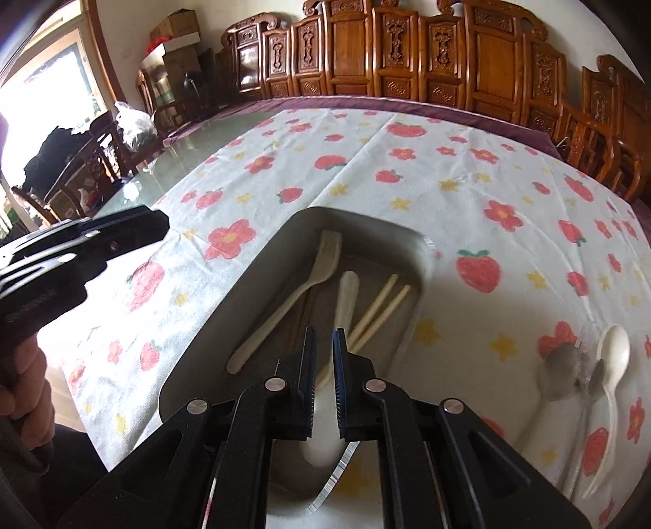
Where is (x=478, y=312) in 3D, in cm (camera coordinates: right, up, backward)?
(13.3, -3.3, -18.5)

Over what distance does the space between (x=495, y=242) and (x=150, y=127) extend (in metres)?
1.968

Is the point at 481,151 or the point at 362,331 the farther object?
the point at 481,151

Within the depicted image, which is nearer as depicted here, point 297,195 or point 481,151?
point 297,195

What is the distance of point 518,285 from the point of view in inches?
7.50

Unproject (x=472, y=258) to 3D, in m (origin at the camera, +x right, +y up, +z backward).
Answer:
(0.148, 0.016, -0.219)

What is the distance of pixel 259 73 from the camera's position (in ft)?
3.795

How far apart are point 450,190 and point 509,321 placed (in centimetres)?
18.8

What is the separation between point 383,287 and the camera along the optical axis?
212mm

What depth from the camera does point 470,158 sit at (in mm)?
331

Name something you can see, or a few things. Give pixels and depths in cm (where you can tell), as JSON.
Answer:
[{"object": "metal spoon", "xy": [558, 374]}, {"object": "white spoon", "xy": [614, 354]}, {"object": "cream spoon", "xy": [348, 293], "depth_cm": 20.7}, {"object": "metal tray", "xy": [358, 213]}, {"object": "cream fork", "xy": [326, 260], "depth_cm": 22.2}]

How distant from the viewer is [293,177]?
350mm

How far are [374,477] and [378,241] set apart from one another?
0.181m

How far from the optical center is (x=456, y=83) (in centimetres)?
74.0

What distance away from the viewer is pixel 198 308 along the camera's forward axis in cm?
23.2

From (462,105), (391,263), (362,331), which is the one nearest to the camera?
(362,331)

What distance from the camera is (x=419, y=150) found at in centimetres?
35.9

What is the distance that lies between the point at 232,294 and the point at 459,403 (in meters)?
0.155
